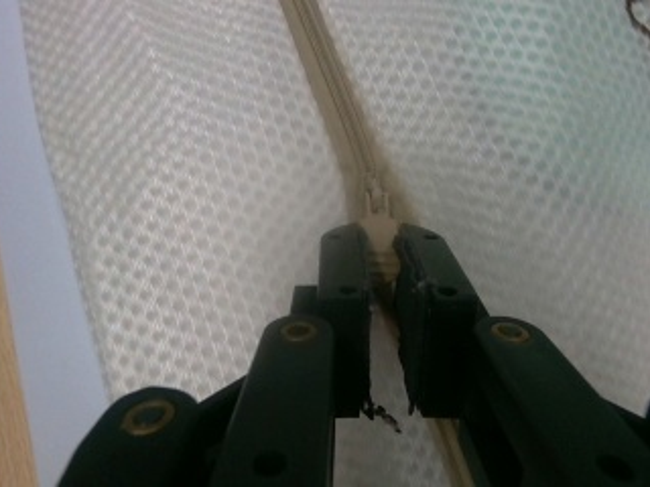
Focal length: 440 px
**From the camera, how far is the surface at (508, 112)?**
13.2 cm

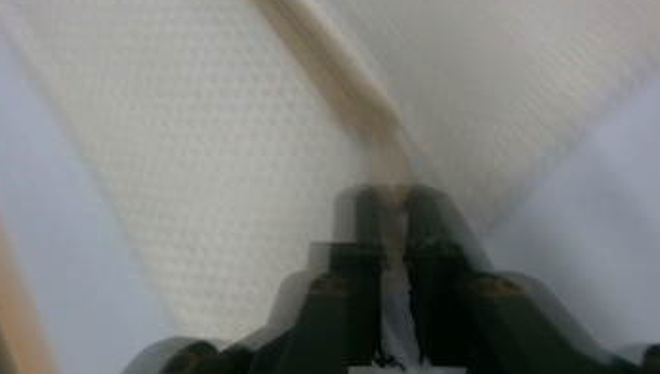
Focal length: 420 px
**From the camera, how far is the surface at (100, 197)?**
14.7 cm

